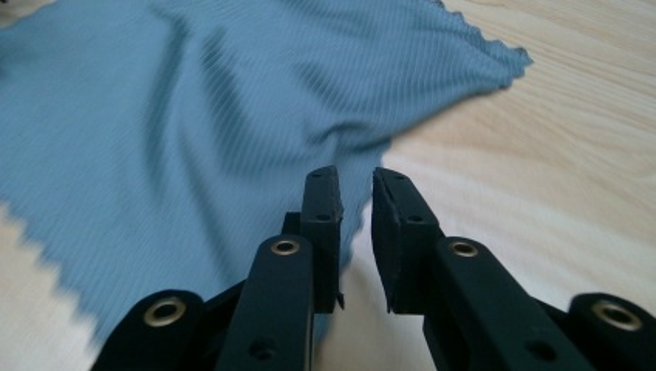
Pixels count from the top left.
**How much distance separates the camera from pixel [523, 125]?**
15.5 cm

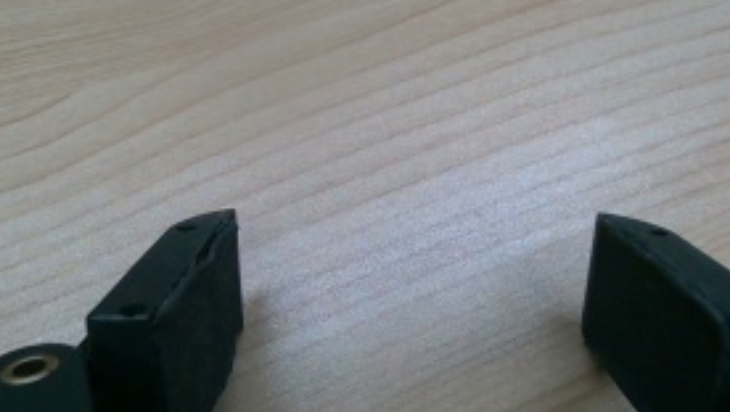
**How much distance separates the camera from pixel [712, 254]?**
11.4 cm

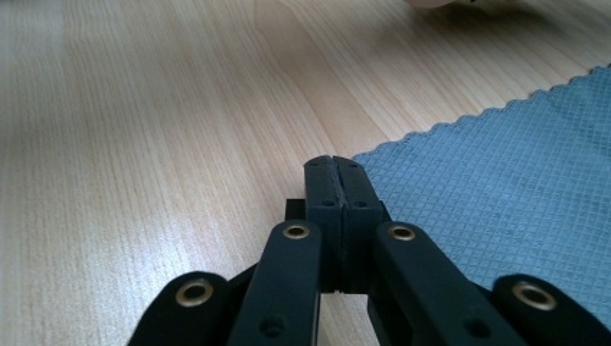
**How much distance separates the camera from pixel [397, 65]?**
15.4 cm

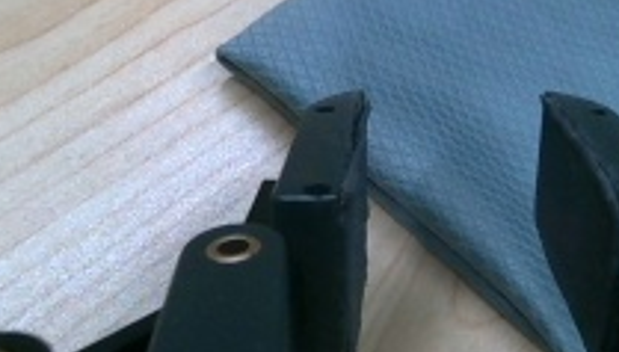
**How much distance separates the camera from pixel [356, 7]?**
14.8 cm

